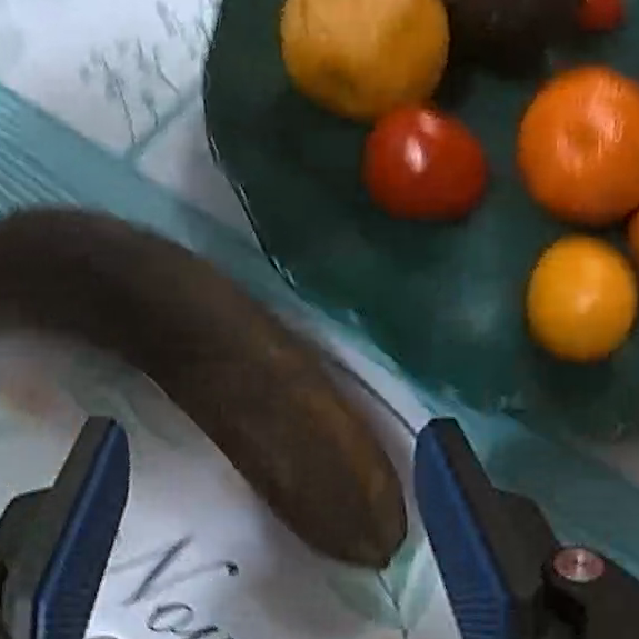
Question: Which side should I shove the banana from, right or left, so it slides out of the frame across the more distant side edge?
Answer: left

Question: Cropping steadily from the left border, which object starts losing pixels first: the tomato located at (425, 161) or the banana?
Answer: the banana

Question: Which is safer from a crop that removes the top part of the photo, the banana or the tomato located at (425, 161)?
Answer: the banana

Question: Hit the tomato located at (425, 161) from its left side, as seen in the image: would it move toward the picture's middle?
Answer: no

Question: With image rows numbered from the top starting at zero, is the row number of the tomato located at (425, 161) smaller than that of the banana?
Answer: yes

